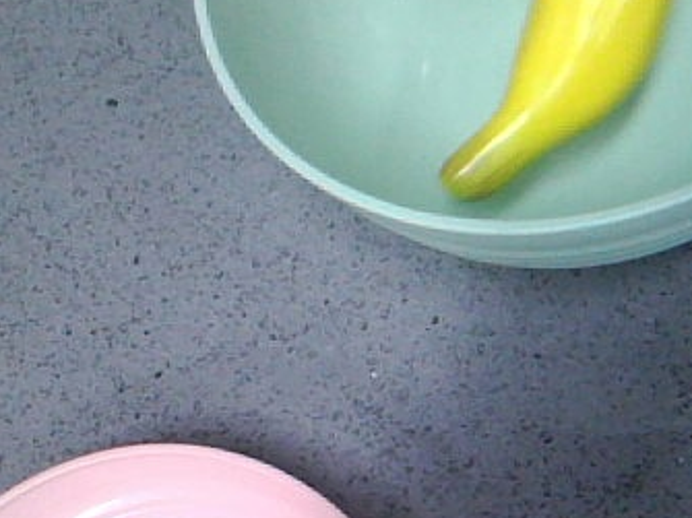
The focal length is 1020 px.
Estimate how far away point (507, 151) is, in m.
0.293
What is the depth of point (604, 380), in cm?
30.4
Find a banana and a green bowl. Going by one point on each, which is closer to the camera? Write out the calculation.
Banana: pixel (593, 29), depth ~ 28.3 cm
Green bowl: pixel (364, 27), depth ~ 31.6 cm
Depths: 28.3 < 31.6
Answer: banana
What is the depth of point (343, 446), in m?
0.320
